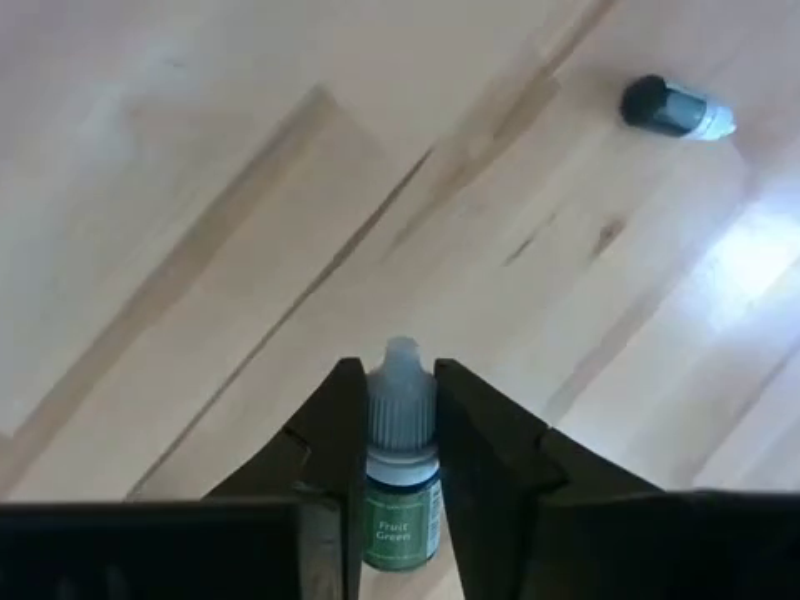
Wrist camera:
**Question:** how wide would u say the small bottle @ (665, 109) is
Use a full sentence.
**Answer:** From the image, the width of the small bottle @ (665, 109) is estimated at 1.6 cm.

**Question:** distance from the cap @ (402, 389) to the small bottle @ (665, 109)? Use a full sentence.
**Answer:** In the real scene, the cap @ (402, 389) and the small bottle @ (665, 109) are separated by 16.4 cm, point to point.

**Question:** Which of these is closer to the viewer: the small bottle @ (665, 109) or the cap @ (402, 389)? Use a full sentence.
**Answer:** Between the small bottle @ (665, 109) and the cap @ (402, 389), the lens is nearest to the cap.

